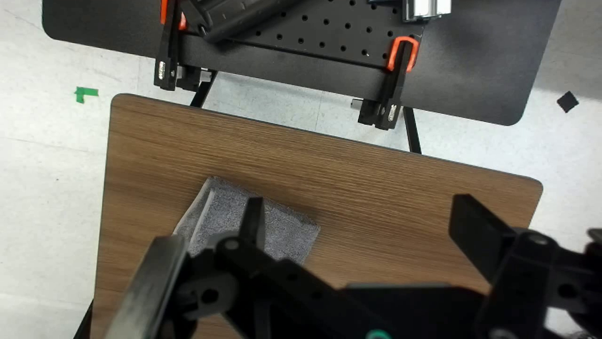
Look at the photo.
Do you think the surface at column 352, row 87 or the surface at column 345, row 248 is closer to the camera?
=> surface at column 352, row 87
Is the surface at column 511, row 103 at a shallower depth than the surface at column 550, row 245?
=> No
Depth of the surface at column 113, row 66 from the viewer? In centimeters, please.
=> 111.6
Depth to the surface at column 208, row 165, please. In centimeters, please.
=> 48.5
